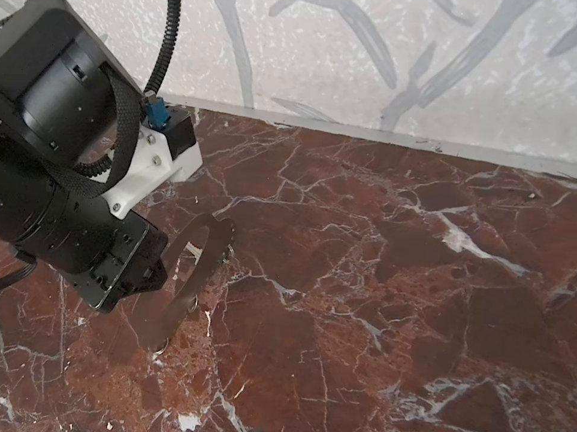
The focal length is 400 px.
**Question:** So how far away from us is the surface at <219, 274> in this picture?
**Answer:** The surface at <219, 274> sits about 17.5 in away.

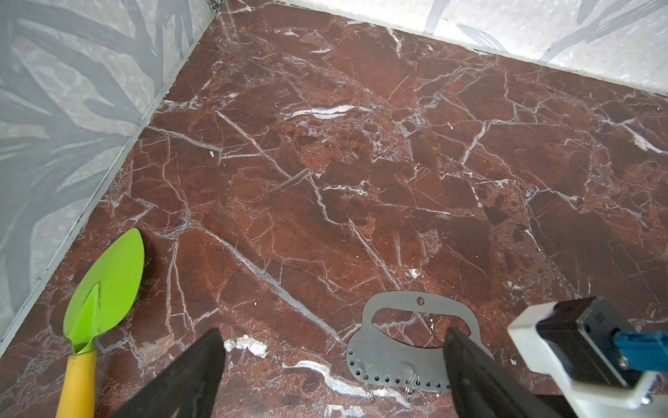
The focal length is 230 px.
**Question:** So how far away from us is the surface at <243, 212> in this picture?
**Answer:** The surface at <243, 212> sits about 10.9 in away.

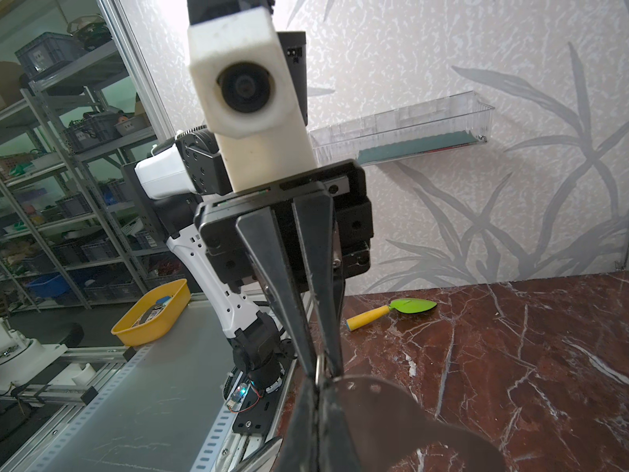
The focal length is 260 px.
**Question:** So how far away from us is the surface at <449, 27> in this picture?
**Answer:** The surface at <449, 27> sits about 20.0 in away.

